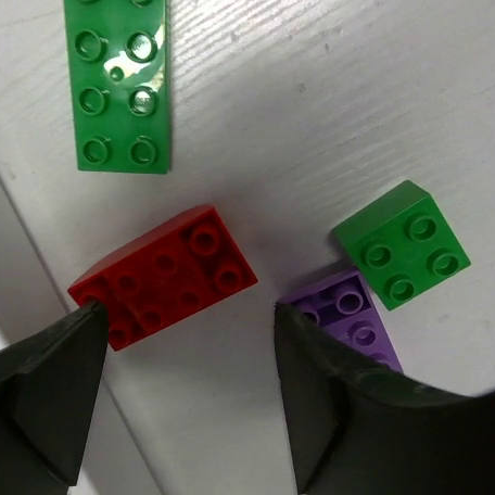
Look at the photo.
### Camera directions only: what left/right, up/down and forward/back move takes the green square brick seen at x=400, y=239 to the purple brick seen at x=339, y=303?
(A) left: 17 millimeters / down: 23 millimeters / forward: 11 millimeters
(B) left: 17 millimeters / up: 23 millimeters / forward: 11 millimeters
A

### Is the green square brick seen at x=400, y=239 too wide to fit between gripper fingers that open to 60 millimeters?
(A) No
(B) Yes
A

